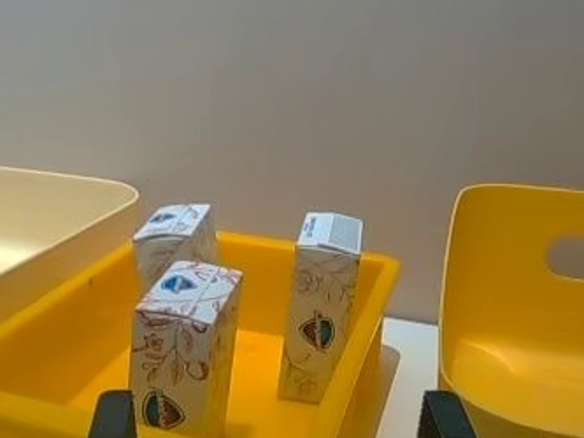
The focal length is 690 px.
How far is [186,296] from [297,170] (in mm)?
247

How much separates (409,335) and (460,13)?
0.225 meters

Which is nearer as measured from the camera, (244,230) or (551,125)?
(551,125)

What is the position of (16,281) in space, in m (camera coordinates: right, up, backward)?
(-0.160, -0.036, -0.389)

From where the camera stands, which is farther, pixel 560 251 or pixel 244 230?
pixel 244 230

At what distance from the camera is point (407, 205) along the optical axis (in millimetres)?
515

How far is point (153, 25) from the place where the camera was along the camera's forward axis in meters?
0.531

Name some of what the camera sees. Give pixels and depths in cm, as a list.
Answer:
- cartons [185,347]: 28.5 cm

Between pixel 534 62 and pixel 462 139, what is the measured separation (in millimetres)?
65

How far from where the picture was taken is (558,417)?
42.3 centimetres

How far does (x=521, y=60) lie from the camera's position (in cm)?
46.6

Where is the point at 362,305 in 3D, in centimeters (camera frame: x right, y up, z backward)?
(4.3, -5.4, -42.8)

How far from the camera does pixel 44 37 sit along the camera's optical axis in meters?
0.561

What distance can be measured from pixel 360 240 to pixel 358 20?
0.584 ft

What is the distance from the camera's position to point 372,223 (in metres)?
0.527

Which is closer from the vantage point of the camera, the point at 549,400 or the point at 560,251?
the point at 549,400

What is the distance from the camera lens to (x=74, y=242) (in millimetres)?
445

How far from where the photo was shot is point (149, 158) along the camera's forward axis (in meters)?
0.566
